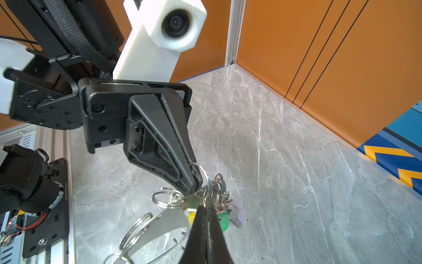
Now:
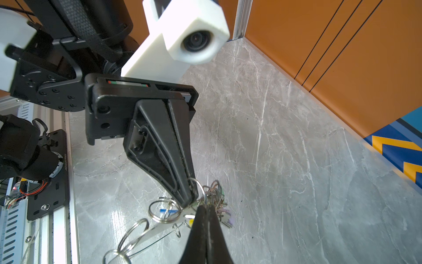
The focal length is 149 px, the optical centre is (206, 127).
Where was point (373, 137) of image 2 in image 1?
[365, 147]
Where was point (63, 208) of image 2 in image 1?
[62, 242]
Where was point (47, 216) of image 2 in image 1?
[43, 252]
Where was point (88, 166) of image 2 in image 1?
[90, 194]
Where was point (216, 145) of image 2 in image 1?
[218, 164]
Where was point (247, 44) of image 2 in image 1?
[239, 69]
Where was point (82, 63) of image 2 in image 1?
moved
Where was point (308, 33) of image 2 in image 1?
[292, 57]
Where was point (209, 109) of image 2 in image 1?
[208, 130]
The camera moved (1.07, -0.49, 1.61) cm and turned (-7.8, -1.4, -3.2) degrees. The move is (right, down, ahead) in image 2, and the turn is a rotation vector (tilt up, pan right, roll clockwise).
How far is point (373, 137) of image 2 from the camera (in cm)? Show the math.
In image 1: (365, 147)
Lens distortion: small
Corrected for the turn = (365, 147) rotated by (7.8, 1.4, 3.2) degrees = (370, 136)
Shift in x = 370 - 373 = -3 px, too small to triangulate
Depth ≈ 42.4 cm
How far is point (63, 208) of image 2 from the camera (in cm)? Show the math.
In image 1: (62, 242)
Lens distortion: small, but non-square pixels can throw off triangulation
Depth ≈ 31.5 cm
